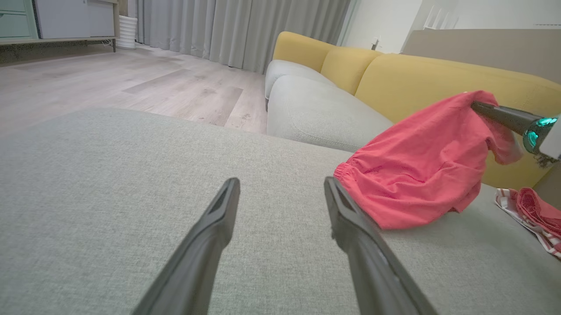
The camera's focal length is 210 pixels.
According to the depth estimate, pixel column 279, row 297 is 157 mm from the camera.
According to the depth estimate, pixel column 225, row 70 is 2989 mm from the camera.
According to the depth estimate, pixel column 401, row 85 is 1094 mm from the camera.
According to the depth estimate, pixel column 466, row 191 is 256 mm from the camera.
